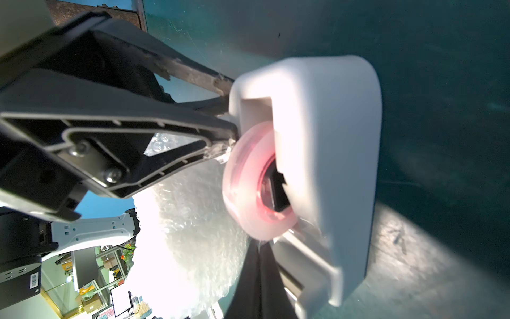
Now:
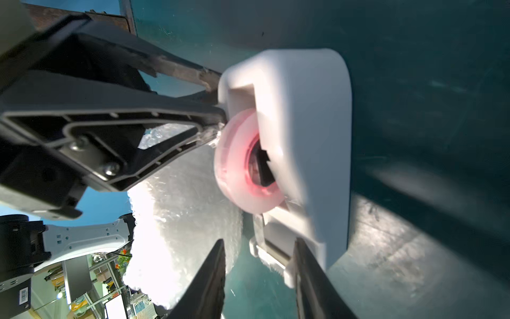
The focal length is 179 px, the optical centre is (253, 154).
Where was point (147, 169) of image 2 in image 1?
[149, 178]
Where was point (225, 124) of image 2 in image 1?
[236, 140]
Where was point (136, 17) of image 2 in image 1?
[147, 12]
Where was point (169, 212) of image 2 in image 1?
[173, 222]
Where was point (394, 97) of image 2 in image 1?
[436, 117]
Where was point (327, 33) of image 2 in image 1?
[355, 38]
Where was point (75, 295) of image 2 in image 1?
[82, 282]
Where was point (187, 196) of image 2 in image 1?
[192, 205]
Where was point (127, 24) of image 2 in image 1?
[138, 19]
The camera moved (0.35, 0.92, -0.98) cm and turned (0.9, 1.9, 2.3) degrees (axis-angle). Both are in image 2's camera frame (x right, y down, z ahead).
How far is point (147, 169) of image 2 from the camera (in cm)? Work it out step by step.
Match in image 1: (149, 178)
Lens distortion: small
Corrected for the turn = (149, 178) rotated by (-0.9, -1.9, -2.3) degrees = (142, 186)
Shift in y = 186 - 169 = 17 px
Pixels from centre = 186 - 154 = 32 px
Depth = (focal length * move down - pixels from centre * move ahead) / shift = (179 * 0.92 - 32 * (-0.98)) / 17 = (164.68 - (-31.36)) / 17 = 196.04 / 17 = 11.5 cm
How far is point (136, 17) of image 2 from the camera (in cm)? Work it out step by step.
Match in image 1: (147, 12)
Lens distortion: small, but non-square pixels can throw off triangulation
Depth by eye: about 39.6 cm
